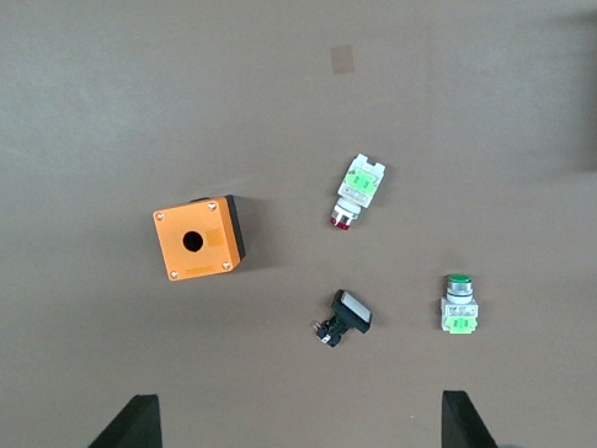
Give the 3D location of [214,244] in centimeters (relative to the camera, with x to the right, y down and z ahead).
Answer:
(-8.6, 2.1, 50.6)

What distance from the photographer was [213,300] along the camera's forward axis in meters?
0.584

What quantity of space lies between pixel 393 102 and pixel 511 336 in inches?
12.11

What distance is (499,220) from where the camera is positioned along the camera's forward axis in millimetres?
528

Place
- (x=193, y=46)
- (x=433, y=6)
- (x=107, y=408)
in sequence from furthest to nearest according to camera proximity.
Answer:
(x=107, y=408)
(x=193, y=46)
(x=433, y=6)

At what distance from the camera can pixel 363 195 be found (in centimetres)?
51.7

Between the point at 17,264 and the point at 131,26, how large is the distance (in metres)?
0.316

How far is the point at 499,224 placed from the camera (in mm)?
528

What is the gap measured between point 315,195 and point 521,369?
0.324 metres

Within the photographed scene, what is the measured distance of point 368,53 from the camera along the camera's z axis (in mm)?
515

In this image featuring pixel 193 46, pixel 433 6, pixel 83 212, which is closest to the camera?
pixel 433 6

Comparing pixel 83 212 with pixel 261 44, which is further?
pixel 83 212

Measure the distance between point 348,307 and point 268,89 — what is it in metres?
0.259

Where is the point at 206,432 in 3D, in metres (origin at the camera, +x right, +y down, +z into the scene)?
(-0.117, 0.266, 0.616)

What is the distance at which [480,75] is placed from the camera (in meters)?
0.504

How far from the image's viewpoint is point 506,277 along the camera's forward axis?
537 millimetres

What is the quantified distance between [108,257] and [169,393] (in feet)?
0.608

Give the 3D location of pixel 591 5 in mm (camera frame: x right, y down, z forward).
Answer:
(310, -232, 479)

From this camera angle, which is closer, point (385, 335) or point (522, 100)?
point (522, 100)

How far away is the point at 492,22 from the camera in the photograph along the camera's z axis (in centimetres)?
49.4

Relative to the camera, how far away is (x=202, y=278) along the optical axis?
0.581 meters

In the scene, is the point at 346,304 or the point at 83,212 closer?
the point at 346,304

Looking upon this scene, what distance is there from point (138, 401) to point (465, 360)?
49.6 cm
